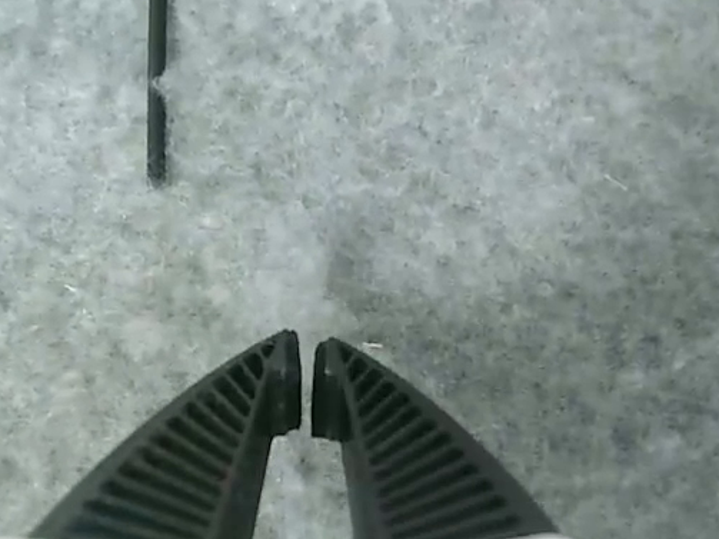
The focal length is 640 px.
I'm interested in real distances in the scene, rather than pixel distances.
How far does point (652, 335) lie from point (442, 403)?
0.049m

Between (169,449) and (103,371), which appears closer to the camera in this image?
(169,449)

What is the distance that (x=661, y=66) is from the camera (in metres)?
0.155

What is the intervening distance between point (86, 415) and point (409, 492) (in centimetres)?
9.1

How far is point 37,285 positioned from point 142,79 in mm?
57

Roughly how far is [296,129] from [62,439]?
0.091 meters

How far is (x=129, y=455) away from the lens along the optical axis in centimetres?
9.4

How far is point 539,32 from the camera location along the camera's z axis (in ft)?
0.520

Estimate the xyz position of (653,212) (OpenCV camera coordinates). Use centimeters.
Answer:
(6.8, -1.3, 14.9)

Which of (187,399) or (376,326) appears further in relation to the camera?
(376,326)

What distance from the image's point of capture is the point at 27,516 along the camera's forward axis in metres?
0.146

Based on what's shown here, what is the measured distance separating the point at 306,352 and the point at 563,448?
0.197ft

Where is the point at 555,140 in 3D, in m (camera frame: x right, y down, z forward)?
(0.047, -0.031, 0.154)

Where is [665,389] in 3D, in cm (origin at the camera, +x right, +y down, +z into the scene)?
(6.7, 2.6, 14.2)

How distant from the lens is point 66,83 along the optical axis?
0.538ft

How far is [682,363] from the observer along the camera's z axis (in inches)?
5.61

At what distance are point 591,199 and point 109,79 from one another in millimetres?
123

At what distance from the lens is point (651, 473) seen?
5.46 inches

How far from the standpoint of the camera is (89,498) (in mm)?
85

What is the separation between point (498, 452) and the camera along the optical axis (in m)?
0.141
